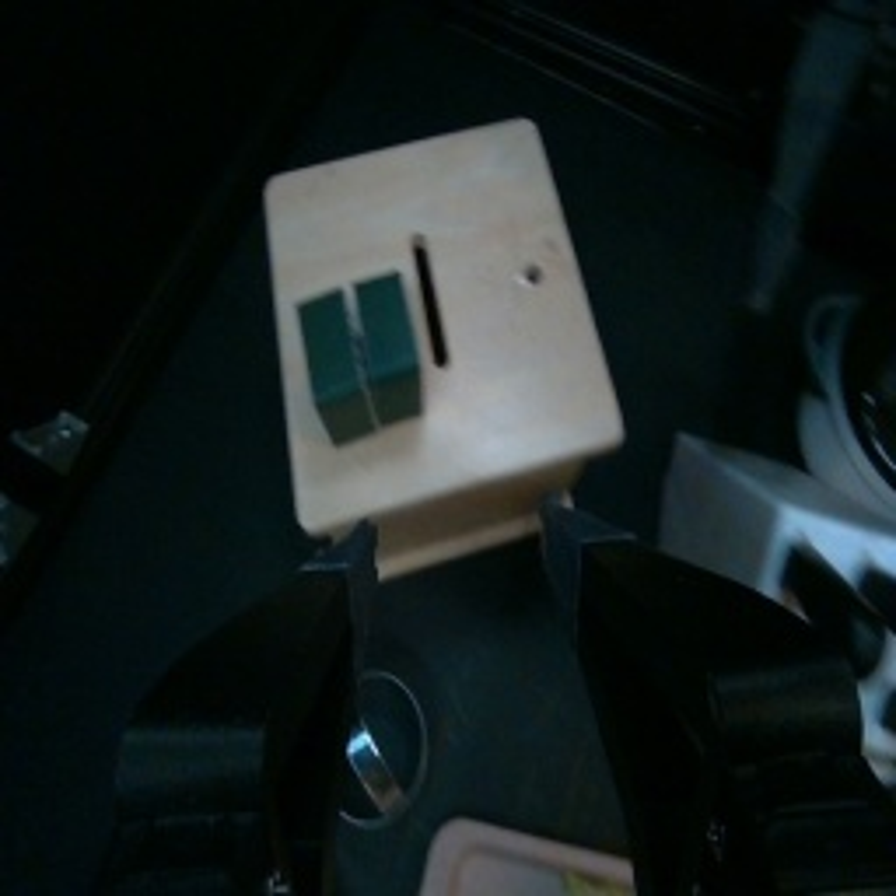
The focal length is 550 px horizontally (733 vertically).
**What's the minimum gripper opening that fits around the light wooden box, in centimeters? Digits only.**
14.7

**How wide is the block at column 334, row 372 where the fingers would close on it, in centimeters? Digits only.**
1.8

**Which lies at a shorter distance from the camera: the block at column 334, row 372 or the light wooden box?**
block

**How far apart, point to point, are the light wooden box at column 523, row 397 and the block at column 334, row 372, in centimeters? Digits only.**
8.8

